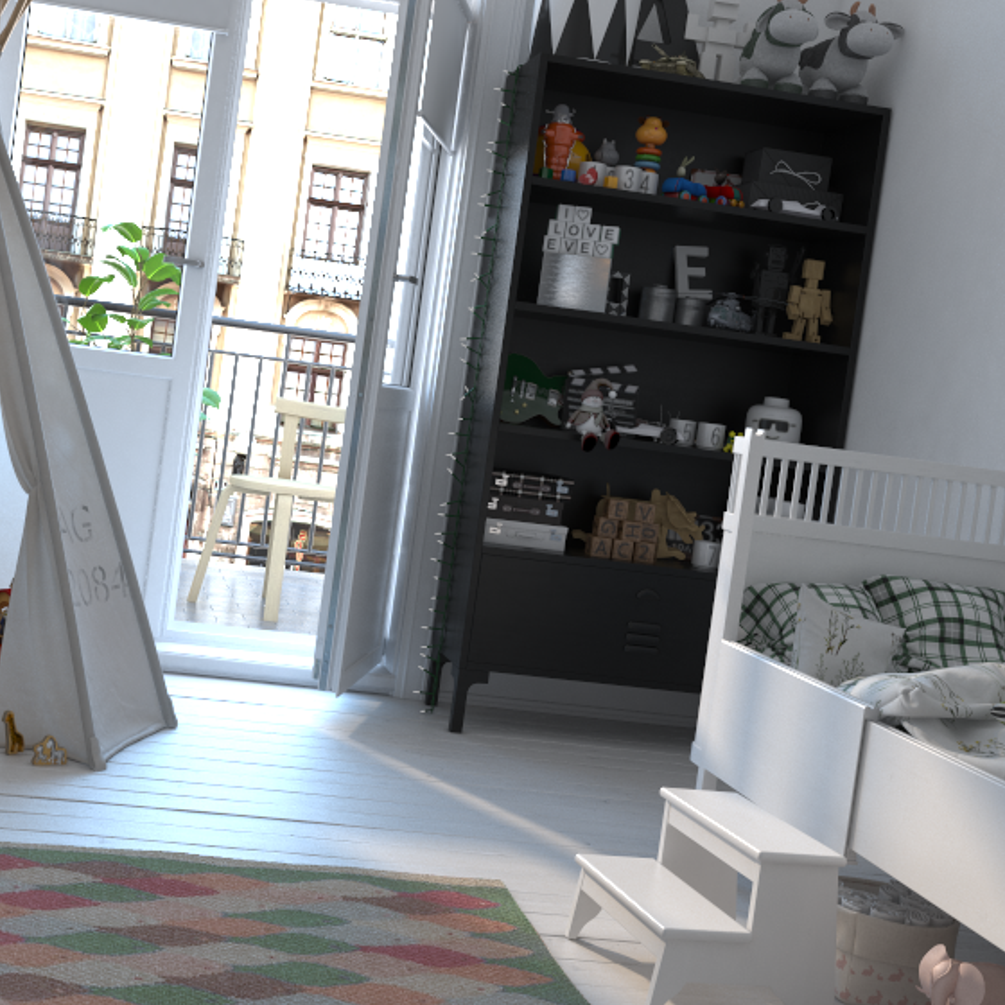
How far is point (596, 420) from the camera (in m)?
3.87
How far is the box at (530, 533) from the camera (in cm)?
410.6
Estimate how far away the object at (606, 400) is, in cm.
419.6
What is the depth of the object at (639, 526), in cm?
419.3
